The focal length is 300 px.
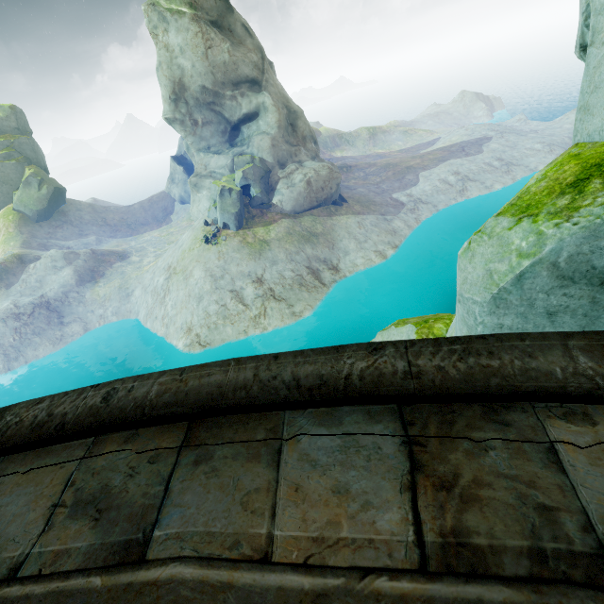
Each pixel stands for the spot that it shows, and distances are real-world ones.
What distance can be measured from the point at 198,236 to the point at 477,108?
3111 inches

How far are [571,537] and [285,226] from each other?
104 ft

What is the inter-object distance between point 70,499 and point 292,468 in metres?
0.90

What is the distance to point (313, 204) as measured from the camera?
3297cm

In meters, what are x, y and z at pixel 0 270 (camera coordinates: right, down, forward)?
(-37.16, -3.90, 37.22)

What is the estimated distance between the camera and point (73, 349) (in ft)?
108

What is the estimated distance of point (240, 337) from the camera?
26.7 meters

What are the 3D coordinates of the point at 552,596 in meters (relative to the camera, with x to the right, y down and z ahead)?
(0.58, 0.68, 0.69)

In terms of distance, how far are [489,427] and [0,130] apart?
7286 centimetres

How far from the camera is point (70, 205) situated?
52.8 metres

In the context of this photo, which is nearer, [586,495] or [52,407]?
[586,495]

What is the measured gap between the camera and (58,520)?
3.71 feet

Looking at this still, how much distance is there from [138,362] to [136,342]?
2831mm

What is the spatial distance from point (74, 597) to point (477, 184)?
157ft

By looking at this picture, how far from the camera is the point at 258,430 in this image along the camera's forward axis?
123cm

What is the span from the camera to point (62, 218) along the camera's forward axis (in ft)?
168

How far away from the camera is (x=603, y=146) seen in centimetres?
274

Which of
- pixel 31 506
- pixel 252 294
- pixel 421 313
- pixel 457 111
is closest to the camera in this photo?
pixel 31 506

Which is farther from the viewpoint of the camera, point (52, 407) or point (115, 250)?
point (115, 250)

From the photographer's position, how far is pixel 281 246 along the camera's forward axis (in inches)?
1187

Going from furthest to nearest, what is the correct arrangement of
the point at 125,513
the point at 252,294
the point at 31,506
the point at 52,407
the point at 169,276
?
the point at 169,276 → the point at 252,294 → the point at 52,407 → the point at 31,506 → the point at 125,513

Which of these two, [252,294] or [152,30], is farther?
[152,30]

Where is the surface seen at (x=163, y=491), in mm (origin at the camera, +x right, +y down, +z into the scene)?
(-515, 704, 1124)
